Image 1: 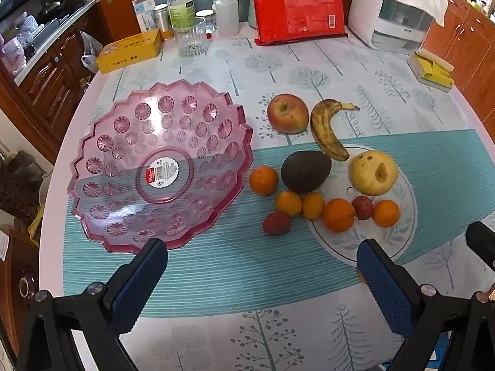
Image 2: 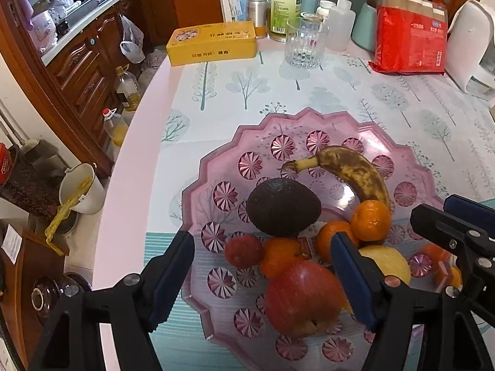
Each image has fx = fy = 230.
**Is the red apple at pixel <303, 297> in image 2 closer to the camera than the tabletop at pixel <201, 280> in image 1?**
Yes

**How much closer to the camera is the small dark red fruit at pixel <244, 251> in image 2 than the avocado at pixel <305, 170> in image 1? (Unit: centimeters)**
10.3 cm

